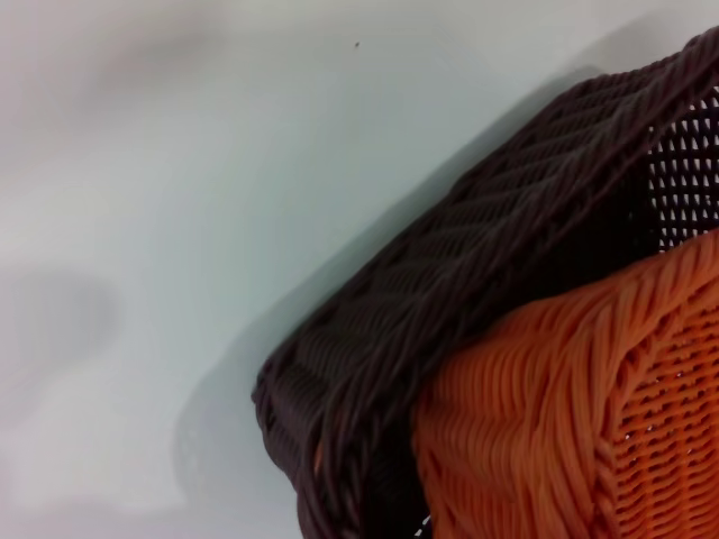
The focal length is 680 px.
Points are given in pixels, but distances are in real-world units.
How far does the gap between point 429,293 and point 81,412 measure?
4.91 inches

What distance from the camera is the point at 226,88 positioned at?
0.229 meters

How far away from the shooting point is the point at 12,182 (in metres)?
0.197

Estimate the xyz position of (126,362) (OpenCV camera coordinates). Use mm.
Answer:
(-81, 31, 231)

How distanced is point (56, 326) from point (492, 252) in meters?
0.136

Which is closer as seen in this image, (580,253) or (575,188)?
(575,188)

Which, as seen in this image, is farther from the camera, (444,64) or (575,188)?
(444,64)

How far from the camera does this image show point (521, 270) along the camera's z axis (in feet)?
0.661

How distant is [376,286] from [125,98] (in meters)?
0.107

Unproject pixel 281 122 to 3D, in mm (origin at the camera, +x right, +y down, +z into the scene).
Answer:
(-31, -53, 245)

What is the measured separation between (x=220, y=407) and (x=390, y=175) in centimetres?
11.5

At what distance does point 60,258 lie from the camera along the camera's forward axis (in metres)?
0.210

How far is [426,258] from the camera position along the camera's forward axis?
24.4 cm

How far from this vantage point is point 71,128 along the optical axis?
203 millimetres

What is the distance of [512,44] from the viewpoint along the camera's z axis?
307mm

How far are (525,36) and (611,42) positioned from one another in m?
0.067

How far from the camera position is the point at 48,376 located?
21.7 cm

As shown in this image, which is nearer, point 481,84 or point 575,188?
point 575,188

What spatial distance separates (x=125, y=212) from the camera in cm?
21.9

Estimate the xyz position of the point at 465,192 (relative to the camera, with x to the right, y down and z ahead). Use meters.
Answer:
(0.041, -0.033, 0.282)
